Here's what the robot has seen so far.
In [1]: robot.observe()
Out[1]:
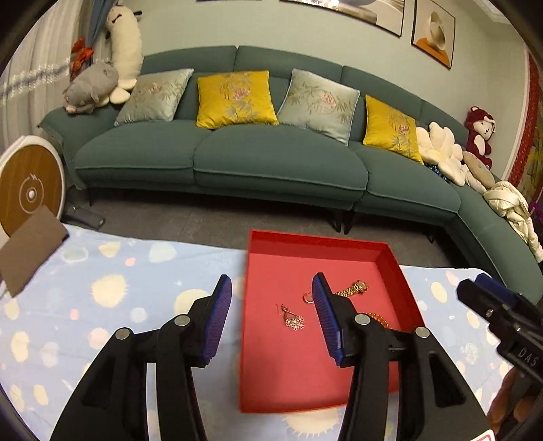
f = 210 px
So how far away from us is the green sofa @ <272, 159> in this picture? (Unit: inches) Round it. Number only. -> 30
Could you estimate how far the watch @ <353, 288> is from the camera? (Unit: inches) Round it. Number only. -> 12
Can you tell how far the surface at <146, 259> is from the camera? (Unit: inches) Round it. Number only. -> 11
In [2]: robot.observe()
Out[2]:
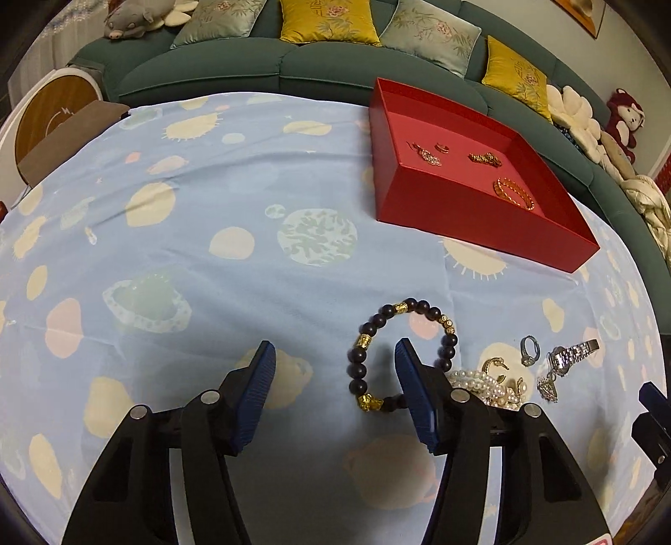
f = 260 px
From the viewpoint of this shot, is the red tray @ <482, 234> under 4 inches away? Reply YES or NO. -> NO
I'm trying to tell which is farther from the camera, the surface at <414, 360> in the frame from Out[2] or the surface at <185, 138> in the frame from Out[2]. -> surface at <185, 138> in the frame from Out[2]
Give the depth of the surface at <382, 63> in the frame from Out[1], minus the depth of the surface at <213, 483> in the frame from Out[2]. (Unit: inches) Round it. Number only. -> 39
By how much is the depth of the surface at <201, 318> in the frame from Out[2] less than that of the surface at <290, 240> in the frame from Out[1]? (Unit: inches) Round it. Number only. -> 8
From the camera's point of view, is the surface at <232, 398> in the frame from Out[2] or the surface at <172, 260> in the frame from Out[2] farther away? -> surface at <172, 260> in the frame from Out[2]
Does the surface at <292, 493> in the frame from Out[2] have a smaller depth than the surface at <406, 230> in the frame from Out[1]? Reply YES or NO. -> YES
